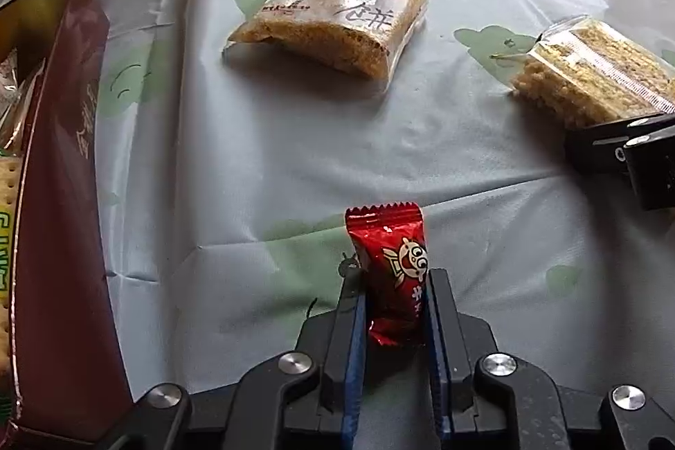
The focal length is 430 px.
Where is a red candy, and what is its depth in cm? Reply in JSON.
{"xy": [393, 275], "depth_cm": 10.2}
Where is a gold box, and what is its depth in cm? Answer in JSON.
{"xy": [71, 129], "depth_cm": 13.1}
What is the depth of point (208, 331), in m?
0.114
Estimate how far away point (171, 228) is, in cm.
13.8
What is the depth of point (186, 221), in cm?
13.6
